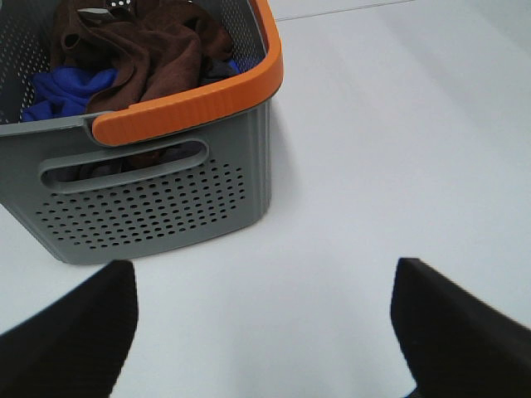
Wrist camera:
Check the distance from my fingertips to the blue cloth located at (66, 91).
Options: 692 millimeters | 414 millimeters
414 millimeters
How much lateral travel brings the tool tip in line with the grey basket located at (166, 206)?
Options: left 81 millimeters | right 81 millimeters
left 81 millimeters
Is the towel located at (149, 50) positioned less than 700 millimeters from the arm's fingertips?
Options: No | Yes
Yes
